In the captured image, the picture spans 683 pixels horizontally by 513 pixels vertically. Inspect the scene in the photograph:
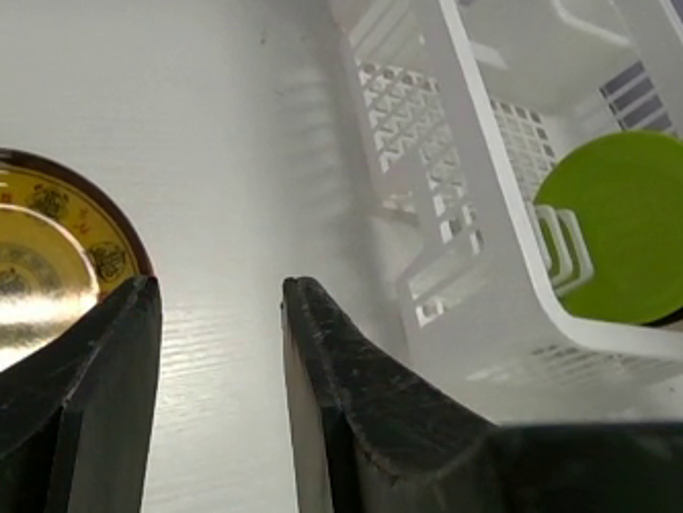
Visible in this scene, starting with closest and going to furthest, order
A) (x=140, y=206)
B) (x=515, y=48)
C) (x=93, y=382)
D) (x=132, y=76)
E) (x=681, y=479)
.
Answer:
1. (x=681, y=479)
2. (x=93, y=382)
3. (x=140, y=206)
4. (x=132, y=76)
5. (x=515, y=48)

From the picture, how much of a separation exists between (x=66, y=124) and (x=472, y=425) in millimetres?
448

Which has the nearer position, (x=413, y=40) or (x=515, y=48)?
(x=413, y=40)

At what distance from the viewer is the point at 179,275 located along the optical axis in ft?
1.562

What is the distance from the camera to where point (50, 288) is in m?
0.398

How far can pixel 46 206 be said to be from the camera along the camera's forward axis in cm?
40.6

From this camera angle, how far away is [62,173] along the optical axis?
1.344ft

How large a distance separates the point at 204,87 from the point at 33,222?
200 millimetres

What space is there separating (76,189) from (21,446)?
0.365m

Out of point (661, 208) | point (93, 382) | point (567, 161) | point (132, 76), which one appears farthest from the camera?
point (567, 161)

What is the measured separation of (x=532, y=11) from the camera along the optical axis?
28.11 inches

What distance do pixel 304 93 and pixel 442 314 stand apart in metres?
0.203

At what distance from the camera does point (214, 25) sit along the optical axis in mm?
600

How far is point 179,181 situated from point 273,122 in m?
0.108

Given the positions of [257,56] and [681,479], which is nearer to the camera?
[681,479]

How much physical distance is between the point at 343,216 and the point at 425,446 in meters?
0.510

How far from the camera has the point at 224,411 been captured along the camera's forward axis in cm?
45.2

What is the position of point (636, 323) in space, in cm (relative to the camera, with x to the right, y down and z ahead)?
(19.8, 4.4, 57.1)

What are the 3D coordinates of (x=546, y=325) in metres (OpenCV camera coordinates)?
(0.107, 0.035, 0.441)

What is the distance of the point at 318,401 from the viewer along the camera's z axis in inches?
3.67

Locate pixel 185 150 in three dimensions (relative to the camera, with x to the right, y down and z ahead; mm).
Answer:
(-104, -71, 525)

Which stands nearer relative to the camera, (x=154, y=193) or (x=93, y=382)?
(x=93, y=382)

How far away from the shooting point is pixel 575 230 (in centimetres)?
61.7
